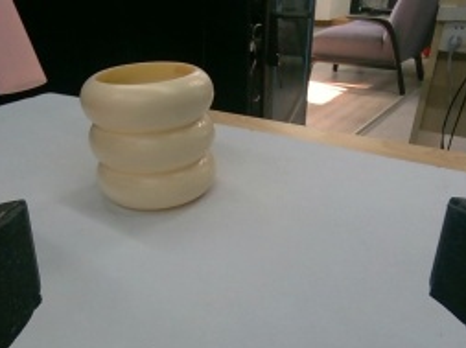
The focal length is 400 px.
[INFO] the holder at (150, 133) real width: 96 mm
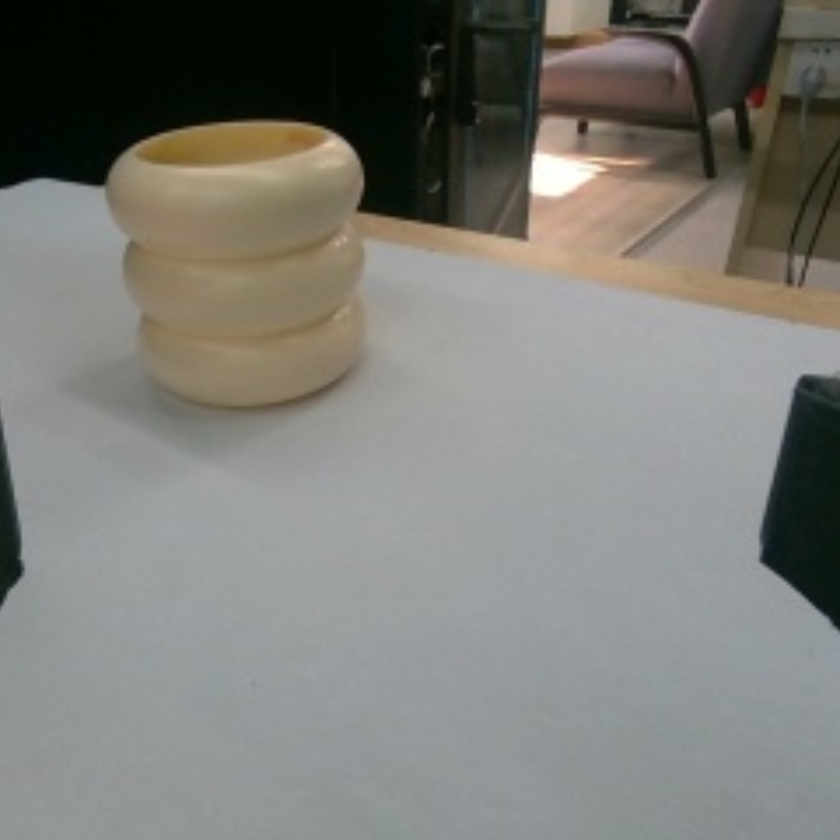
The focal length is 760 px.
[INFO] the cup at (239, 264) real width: 96 mm
